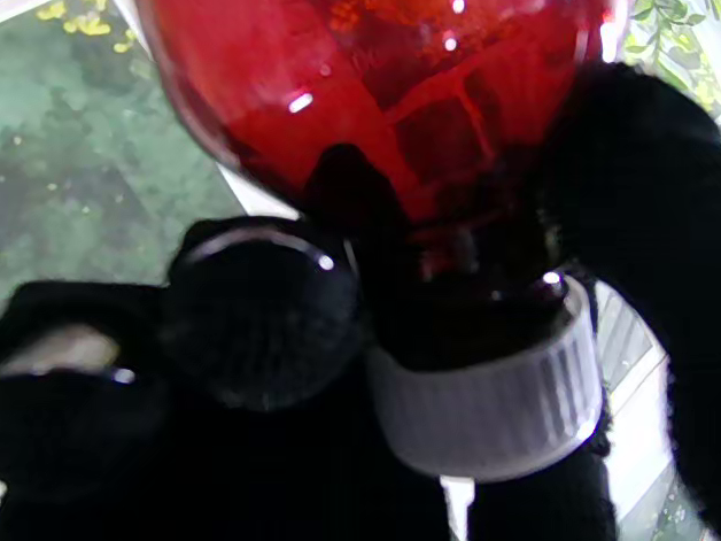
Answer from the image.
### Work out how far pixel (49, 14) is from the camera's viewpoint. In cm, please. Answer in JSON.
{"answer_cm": 38.8}

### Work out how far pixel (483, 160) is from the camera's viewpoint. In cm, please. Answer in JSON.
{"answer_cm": 8.1}

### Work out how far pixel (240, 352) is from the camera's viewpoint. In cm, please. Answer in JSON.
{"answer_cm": 7.3}

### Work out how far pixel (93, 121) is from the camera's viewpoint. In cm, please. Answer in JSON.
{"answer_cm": 40.5}

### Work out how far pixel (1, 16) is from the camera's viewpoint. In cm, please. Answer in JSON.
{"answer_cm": 37.5}

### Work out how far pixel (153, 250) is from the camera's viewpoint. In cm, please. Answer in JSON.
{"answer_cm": 42.9}

